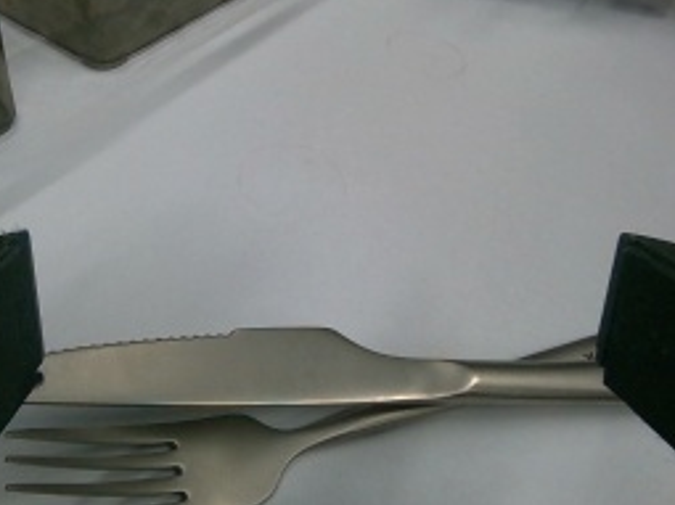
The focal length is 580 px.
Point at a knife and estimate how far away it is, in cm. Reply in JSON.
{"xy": [252, 366], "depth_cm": 13.9}
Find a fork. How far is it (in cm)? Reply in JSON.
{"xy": [210, 461], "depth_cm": 13.8}
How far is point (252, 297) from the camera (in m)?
0.173
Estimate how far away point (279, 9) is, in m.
0.292
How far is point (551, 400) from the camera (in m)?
0.155
